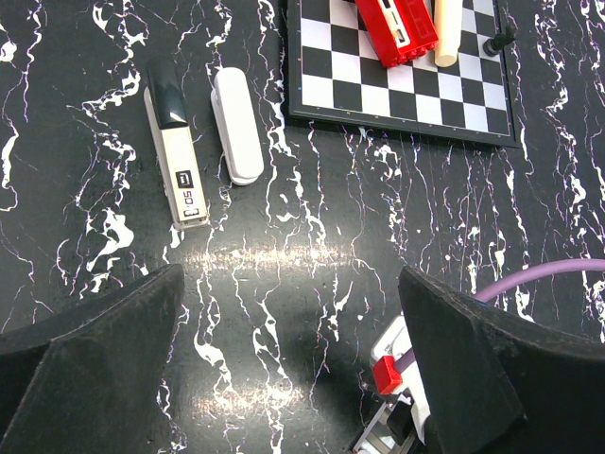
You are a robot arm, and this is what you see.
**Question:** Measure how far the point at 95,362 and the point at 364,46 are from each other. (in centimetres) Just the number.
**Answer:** 44.5

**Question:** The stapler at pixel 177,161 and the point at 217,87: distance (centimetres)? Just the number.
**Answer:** 8.4

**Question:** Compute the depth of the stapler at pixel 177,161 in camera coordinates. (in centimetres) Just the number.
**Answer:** 32.2

